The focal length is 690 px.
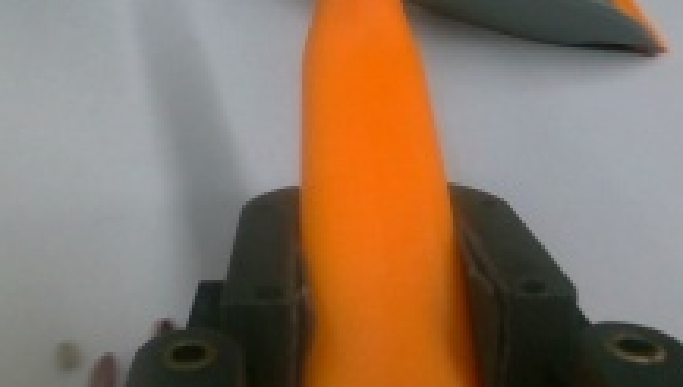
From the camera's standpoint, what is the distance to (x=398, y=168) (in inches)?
3.54

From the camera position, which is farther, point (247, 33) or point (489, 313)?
point (247, 33)

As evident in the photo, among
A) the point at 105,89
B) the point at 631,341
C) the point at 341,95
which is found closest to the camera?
the point at 631,341

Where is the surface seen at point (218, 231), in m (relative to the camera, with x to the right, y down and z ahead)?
(-0.032, 0.010, 0.174)

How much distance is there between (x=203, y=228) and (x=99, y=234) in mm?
26

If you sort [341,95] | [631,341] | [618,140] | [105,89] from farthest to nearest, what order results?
[618,140]
[105,89]
[341,95]
[631,341]

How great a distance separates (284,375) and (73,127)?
138 millimetres

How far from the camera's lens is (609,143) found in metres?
0.23

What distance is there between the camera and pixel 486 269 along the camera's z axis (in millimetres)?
82

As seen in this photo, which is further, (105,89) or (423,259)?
(105,89)

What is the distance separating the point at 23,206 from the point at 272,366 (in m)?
0.12

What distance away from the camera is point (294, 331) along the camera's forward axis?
76 millimetres

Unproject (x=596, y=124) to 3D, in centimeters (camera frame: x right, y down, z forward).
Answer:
(8.4, -2.3, 23.2)

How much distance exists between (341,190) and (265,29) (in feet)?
0.51

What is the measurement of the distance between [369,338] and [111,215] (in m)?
0.11

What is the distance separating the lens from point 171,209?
0.18 metres

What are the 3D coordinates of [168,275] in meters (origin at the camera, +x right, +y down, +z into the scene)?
(-0.042, 0.020, 0.163)

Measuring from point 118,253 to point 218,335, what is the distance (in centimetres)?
10.2

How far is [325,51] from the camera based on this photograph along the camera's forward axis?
98 millimetres

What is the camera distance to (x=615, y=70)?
0.26 meters

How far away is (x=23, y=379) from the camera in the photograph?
140 mm

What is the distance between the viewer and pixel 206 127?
0.20m

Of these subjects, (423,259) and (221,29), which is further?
(221,29)
